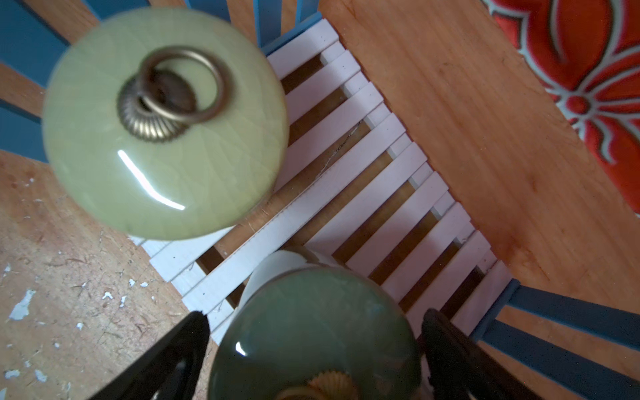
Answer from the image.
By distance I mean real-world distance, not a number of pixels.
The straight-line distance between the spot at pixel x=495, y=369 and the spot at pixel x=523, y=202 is 244 mm.
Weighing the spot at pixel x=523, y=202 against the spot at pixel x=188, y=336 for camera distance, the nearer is the spot at pixel x=188, y=336.
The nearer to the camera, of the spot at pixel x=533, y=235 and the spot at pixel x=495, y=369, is the spot at pixel x=495, y=369.
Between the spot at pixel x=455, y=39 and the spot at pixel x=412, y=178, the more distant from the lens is the spot at pixel x=455, y=39.
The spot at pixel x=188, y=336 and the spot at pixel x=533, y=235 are 313 mm apart.
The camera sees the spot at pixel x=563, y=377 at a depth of 137 mm.
